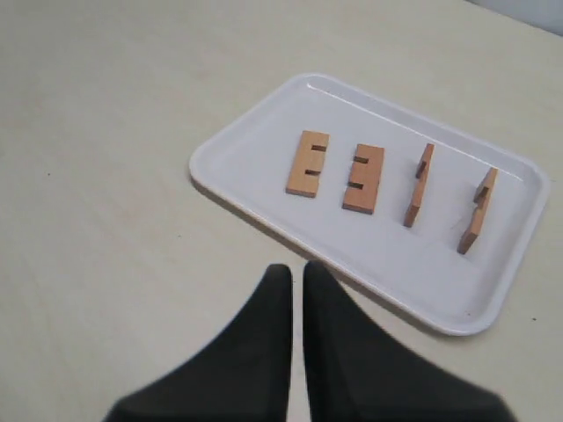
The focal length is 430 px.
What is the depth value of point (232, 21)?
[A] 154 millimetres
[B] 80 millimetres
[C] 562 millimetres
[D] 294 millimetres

[C]

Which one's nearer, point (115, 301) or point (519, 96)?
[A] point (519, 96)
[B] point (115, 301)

[B]

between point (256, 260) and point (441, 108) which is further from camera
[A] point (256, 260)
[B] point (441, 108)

[B]

